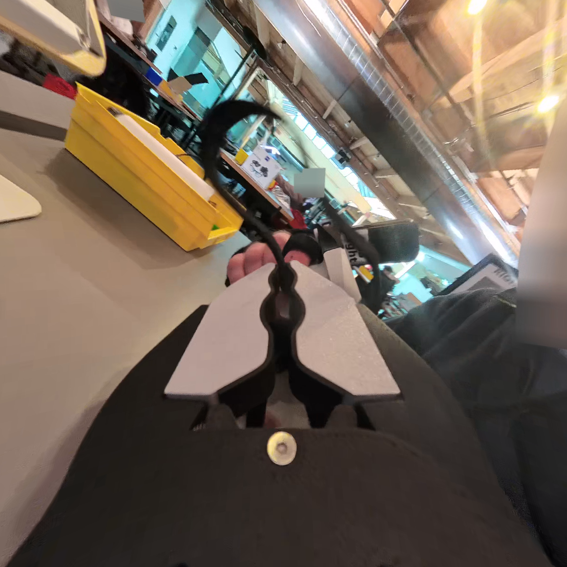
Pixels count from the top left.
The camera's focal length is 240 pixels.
Input: Tell me how far into the scene the point at (2, 24) sits, measured from the camera. Tell me briefly.
Output: Roughly 0.168 m from the viewpoint.
Input: Tell me the distance from the camera to the point at (218, 305). Tell me briefly.
Output: Maybe 0.093 m.
Input: The point at (77, 30) or the point at (8, 454): which one is farther away from the camera? Tell me briefly.
Output: Farther: the point at (77, 30)
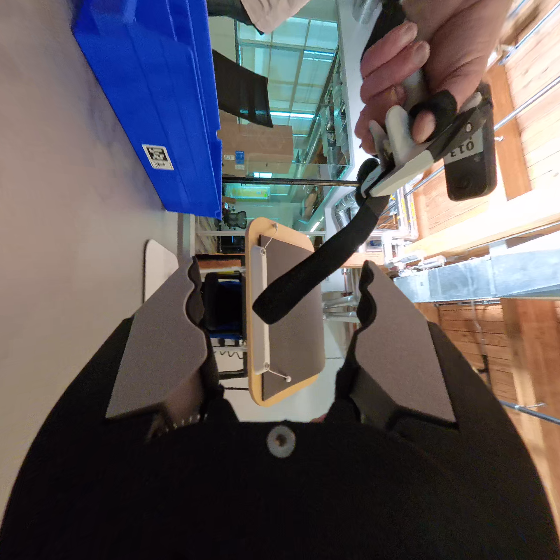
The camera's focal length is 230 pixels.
Input: Tell me how far into the scene the point at (49, 501) sits, measured from the camera. Tell me briefly.
Output: Roughly 0.044 m from the viewpoint.
Input: Tell me the distance from the camera to the point at (373, 385). Tell me briefly.
Output: Maybe 0.065 m.
Input: The point at (116, 159) or the point at (440, 175): which one is farther away from the camera? Tell me briefly.
Output: Farther: the point at (440, 175)
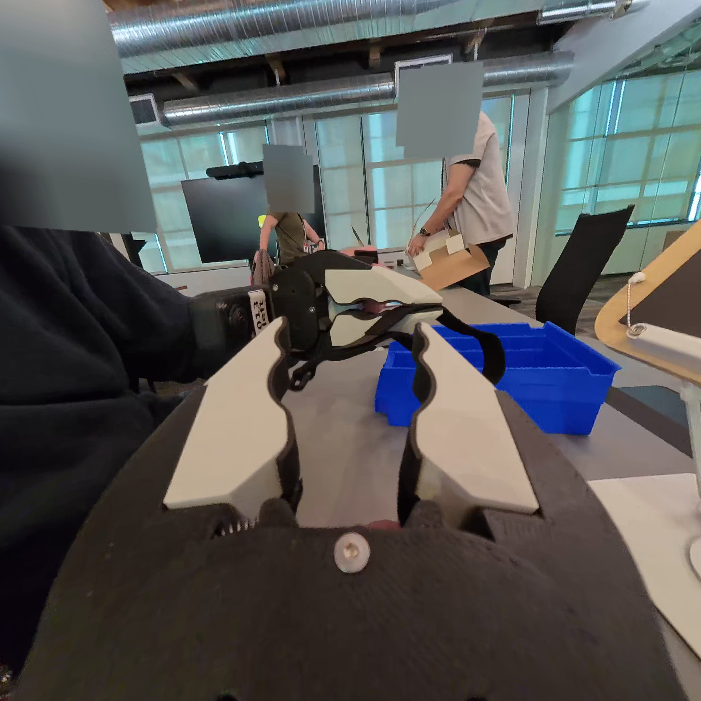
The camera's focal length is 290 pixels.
Input: Tell me how far into the scene the point at (660, 32) sits, measured from the camera. Tell me briefly.
Output: Roughly 2.579 m from the viewpoint.
Input: Tell me the distance from the camera to the point at (541, 40). Tell me briefly.
Output: Maybe 3.704 m.
Input: The point at (628, 505) or the point at (367, 214): which one is farther away from the camera? Tell me briefly.
Output: Farther: the point at (367, 214)
